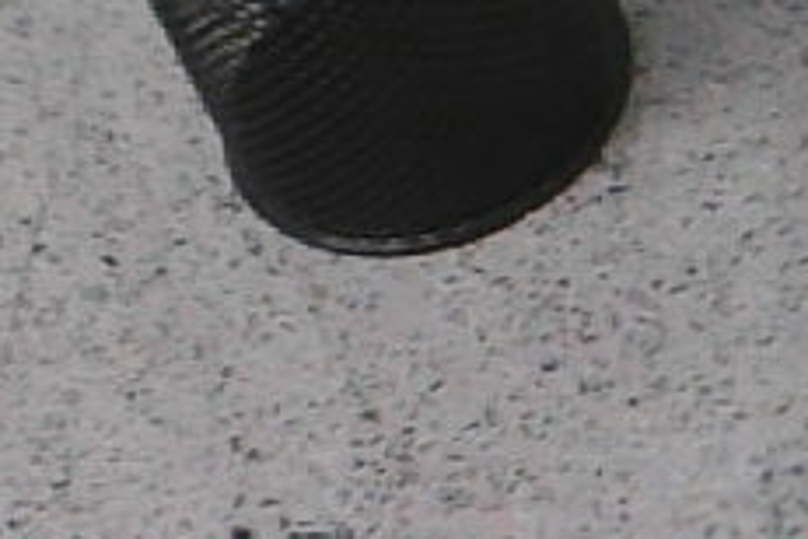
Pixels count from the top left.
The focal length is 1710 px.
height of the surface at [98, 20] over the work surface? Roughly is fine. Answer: The surface at [98, 20] is 0 mm above the work surface.
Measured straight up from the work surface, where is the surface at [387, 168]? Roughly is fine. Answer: The surface at [387, 168] is 21 mm above the work surface.
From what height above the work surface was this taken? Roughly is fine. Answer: The lens's height over the work surface is 239 mm.
